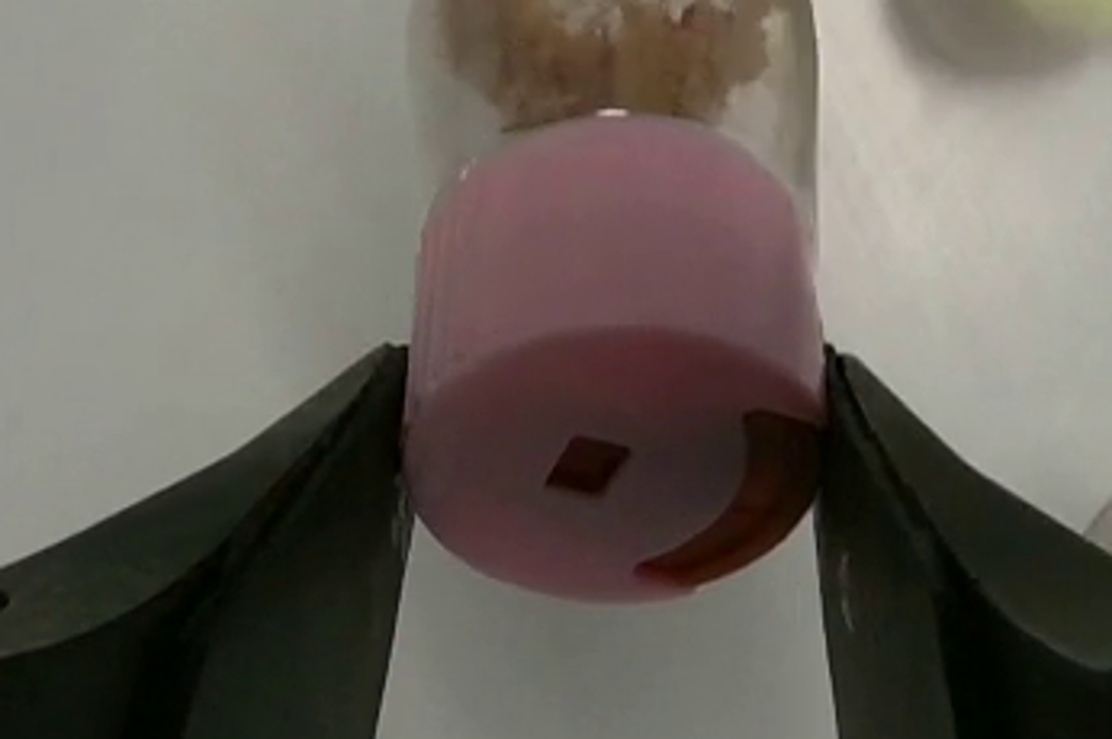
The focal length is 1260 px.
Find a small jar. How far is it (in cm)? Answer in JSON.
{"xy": [618, 326], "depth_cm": 11.9}
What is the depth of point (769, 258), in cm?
13.5
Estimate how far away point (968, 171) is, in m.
0.351
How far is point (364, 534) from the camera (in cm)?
11.5
